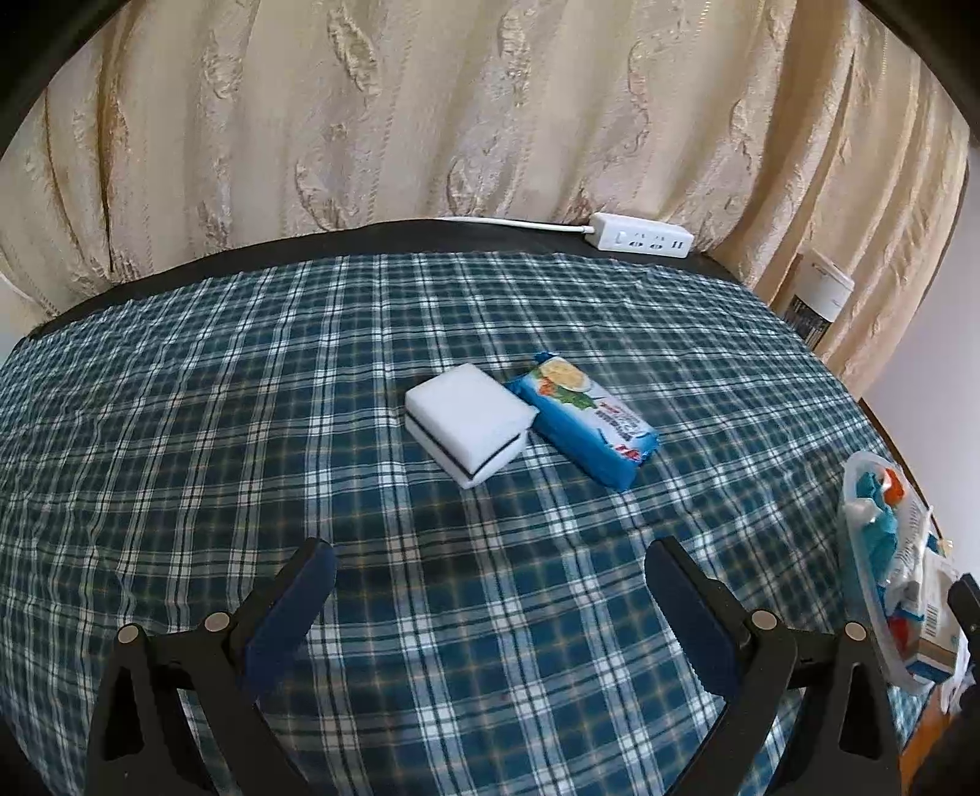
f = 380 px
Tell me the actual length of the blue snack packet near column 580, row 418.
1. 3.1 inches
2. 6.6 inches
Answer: 1. 3.1 inches
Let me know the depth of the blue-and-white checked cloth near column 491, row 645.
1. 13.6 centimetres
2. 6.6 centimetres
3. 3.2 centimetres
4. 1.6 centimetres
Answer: 1. 13.6 centimetres
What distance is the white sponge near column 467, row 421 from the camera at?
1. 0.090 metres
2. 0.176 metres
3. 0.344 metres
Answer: 2. 0.176 metres
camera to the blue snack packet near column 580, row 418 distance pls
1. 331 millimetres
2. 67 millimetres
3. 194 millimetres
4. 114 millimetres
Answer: 3. 194 millimetres
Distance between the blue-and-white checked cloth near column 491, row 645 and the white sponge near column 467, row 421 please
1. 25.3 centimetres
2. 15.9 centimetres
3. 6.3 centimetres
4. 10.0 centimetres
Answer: 4. 10.0 centimetres
